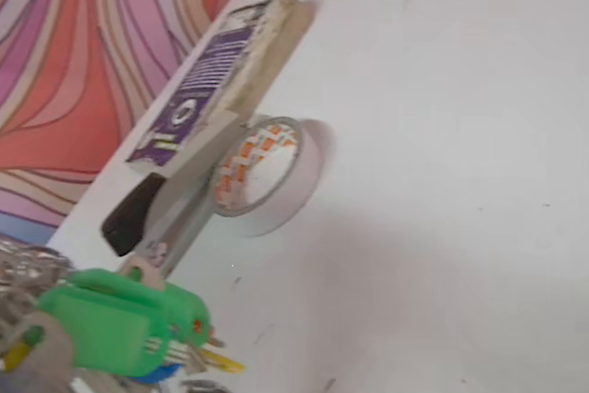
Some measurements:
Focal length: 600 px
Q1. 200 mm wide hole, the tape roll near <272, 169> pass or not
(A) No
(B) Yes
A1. B

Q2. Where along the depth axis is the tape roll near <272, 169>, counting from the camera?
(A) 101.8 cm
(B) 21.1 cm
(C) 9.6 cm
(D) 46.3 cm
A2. D

